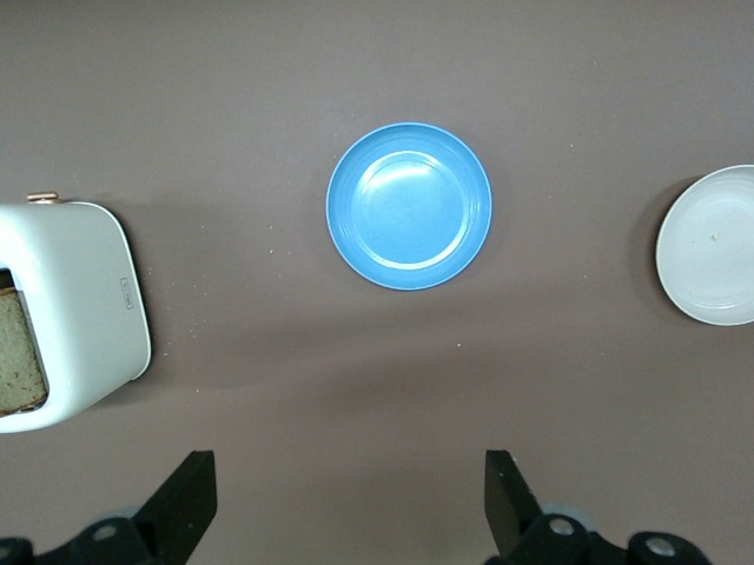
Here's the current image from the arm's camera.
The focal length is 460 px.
If we drive the gripper forward 0.14 m, do the fingertips go past the point where they'd be even with the white toaster?

nope

Judging by the photo, is the blue plate located at (409, 197) more to the left or more to the right than the bread?

right

Toward the white toaster: must the blue plate located at (409, 197) shift left or right in the frame?

left

On the screen, to get to the bread, which vertical direction does the blue plate located at (409, 197) need to take?

down

Toward the bread in the image: is the white toaster moved up or down?

down

Would the fingertips overshoot the blue plate located at (409, 197) if the gripper advanced 0.2 m?

nope

